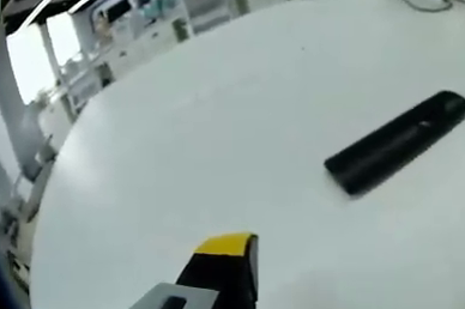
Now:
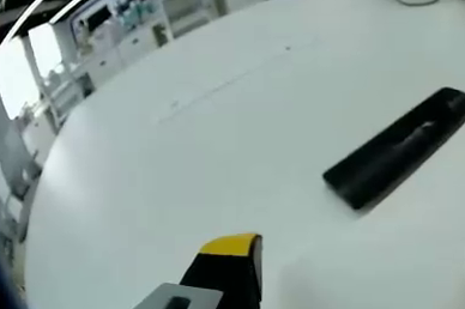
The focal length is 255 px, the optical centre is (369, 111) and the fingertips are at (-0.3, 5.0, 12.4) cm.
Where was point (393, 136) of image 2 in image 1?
[392, 132]
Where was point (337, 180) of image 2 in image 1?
[336, 167]
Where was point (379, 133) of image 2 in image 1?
[380, 127]
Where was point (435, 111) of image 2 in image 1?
[432, 112]
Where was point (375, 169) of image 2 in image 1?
[374, 159]
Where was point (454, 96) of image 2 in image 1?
[452, 99]
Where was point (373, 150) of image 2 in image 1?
[372, 142]
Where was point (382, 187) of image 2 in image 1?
[377, 175]
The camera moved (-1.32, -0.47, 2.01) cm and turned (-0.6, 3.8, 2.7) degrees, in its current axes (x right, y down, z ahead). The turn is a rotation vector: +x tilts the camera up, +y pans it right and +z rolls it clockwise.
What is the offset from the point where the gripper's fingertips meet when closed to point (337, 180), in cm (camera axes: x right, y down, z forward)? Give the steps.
Same point in image 1: (336, 167)
Lens distortion: too large to triangulate
Estimated depth ≈ 16.6 cm
Right of the camera ≈ -2.2 cm
Down from the camera ≈ 4.6 cm
Offset = (right, down, depth) − fingertips = (-2.2, 4.6, 16.6) − (-0.3, 5.0, 12.4) = (-1.9, -0.4, 4.2) cm
Is that point where the fingertips would close? no
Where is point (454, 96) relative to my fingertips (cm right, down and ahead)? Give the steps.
Same point in image 1: (452, 99)
Lens distortion: small
Corrected for the turn = (452, 99) rotated by (0.6, -3.8, -2.7) degrees = (433, 93)
Shift in x = 433 − 454 = -21 px
Pixels from centre = 433 − 369 = 64 px
Depth = (focal length × move right − pixels from centre × move ahead) ÷ shift = (255 × (-1.32) − 64 × 2.01) ÷ (-21) = (-336.6 − 128.64) ÷ (-21) = -465.24 ÷ (-21) = 22.2 cm
Right of the camera ≈ 7.7 cm
Down from the camera ≈ -1.3 cm
Offset = (right, down, depth) − fingertips = (7.7, -1.3, 22.2) − (-0.3, 5.0, 12.4) = (8.0, -6.3, 9.8) cm
Is that point where the fingertips would close? no
